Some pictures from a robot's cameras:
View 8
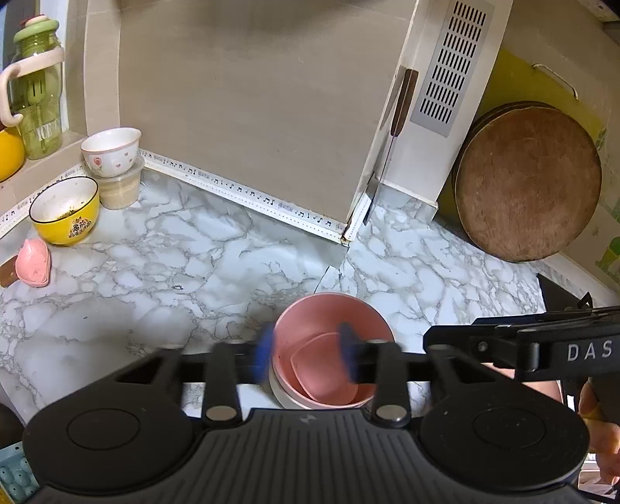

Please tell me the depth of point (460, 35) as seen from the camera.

I'd estimate 13.6 inches.

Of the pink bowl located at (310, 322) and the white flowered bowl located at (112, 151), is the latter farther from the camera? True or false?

True

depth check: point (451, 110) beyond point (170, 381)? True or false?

True

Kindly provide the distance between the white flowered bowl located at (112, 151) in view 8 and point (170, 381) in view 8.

That's roughly 16.7 inches.

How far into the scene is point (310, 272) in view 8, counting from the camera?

16.7 inches or so.

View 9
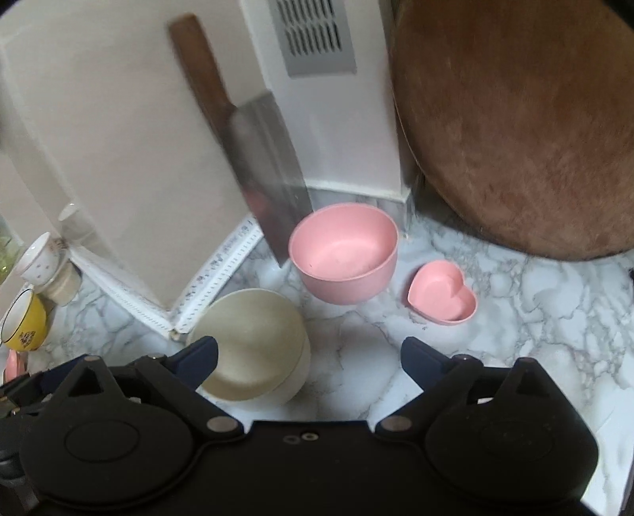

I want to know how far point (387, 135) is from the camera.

Around 10.8 inches.

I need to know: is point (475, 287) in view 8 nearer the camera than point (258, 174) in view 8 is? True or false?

False

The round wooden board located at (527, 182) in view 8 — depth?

The depth is 17.4 inches.

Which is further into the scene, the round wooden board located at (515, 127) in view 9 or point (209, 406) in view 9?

Probably the round wooden board located at (515, 127) in view 9.

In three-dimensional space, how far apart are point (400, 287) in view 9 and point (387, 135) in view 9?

Estimated: 6.4 inches.

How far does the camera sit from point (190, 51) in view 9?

I'd estimate 7.1 inches.

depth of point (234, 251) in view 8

Maybe 16.7 inches.

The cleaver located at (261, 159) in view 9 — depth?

Close to 11.6 inches.

